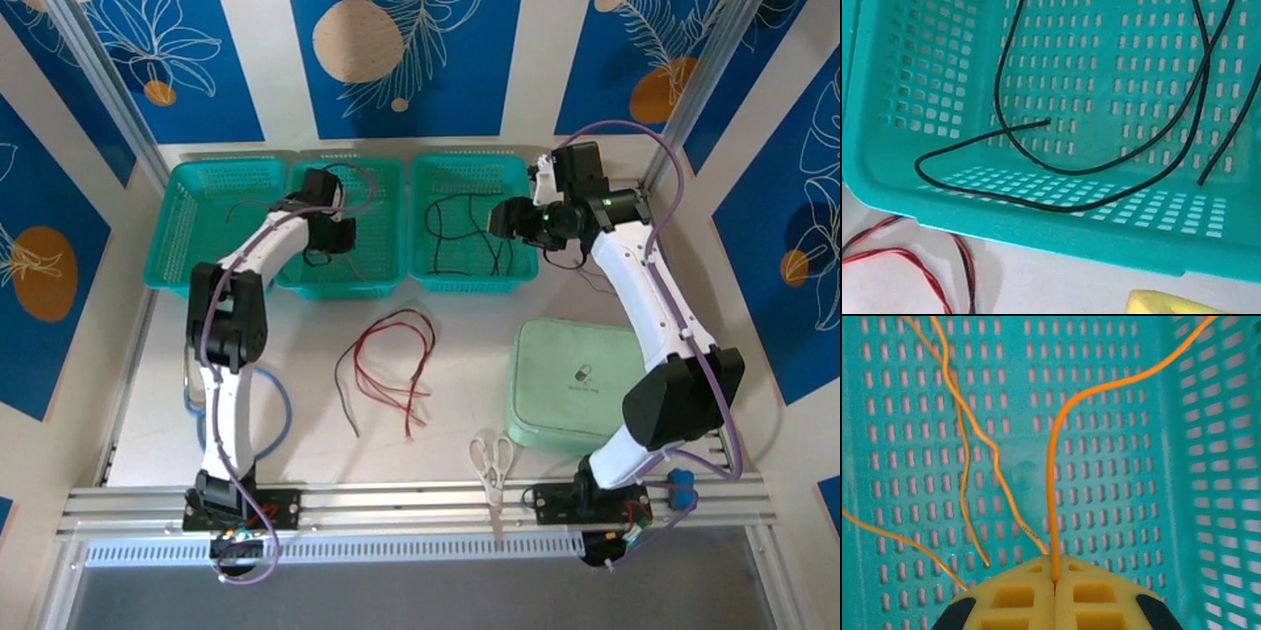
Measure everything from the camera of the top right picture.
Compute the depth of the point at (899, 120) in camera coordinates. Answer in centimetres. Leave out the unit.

31.8

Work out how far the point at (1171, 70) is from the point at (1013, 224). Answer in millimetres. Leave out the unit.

156

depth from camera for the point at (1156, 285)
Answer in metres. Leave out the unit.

0.330

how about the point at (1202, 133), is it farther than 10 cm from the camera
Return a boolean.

True

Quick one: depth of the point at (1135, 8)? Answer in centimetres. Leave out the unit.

34.5

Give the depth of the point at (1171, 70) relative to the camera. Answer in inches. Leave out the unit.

13.2

